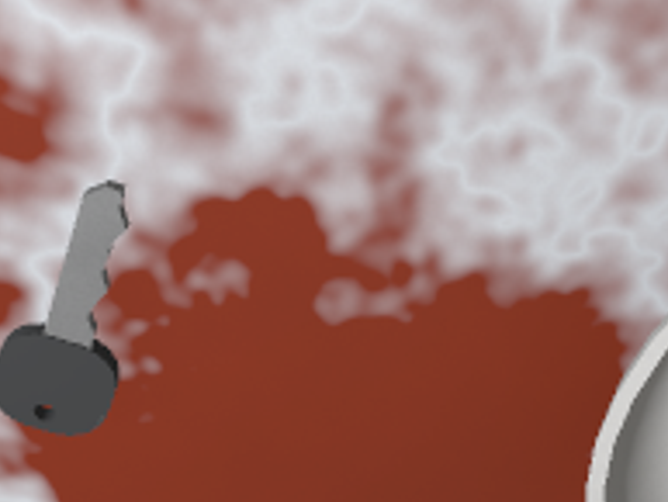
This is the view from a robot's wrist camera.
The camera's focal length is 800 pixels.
[INFO] pixel [513, 285] distance to camera: 139 mm
[INFO] depth to pixel [88, 431]: 145 mm
[INFO] the key seen at [67, 337] to pixel [199, 257] straight line: 27 mm
[INFO] the key seen at [67, 337] camera depth: 136 mm
[INFO] pixel [593, 434]/pixel [507, 167] farther from lens: Pixel [593, 434]
[INFO] 3D dist pixel [385, 375] to pixel [88, 431]: 56 mm
[INFO] d(pixel [593, 434], pixel [513, 285]): 40 mm
